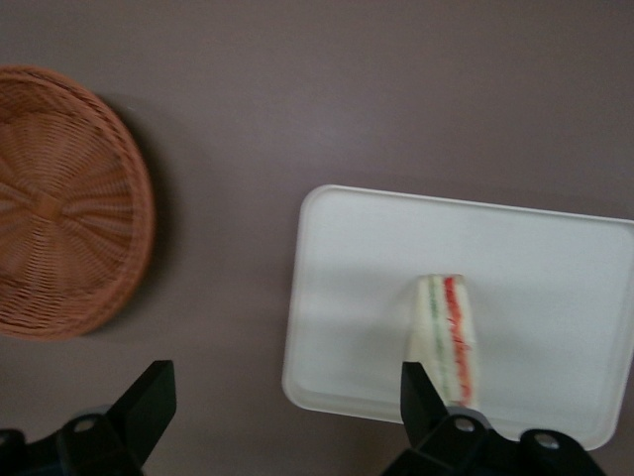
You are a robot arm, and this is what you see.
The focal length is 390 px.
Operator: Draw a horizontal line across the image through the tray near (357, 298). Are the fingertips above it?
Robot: No.
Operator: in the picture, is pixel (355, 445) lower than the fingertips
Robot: Yes.
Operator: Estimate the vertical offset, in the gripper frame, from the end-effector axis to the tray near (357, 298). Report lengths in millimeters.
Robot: 58 millimeters down.
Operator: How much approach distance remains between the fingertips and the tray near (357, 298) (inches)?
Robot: Approx. 10.7 inches.
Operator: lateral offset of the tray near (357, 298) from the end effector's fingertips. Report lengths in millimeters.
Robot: 57 millimeters right.
